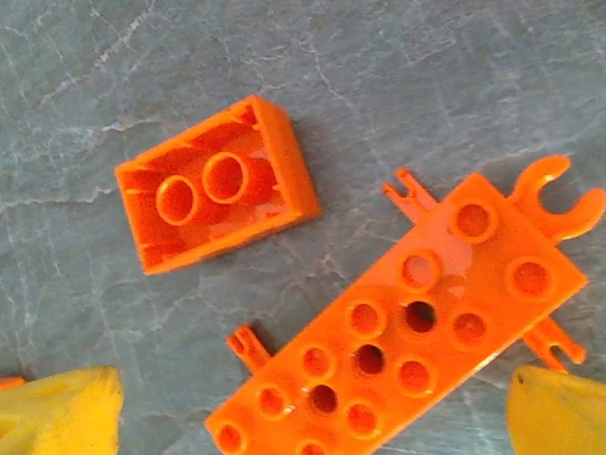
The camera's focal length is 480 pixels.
Relative to where the flat orange plate at [400, 368] is in the frame, is the small orange brick at [218, 197] up or down?
Up.
Horizontally in the photo, is the path from the small orange brick at [218, 197] to the flat orange plate at [400, 368] to the right or to the left?
Right.
Would the fingertips overshoot the small orange brick at [218, 197] if the gripper advanced 6.9 centimeters? Yes or no?
Yes.
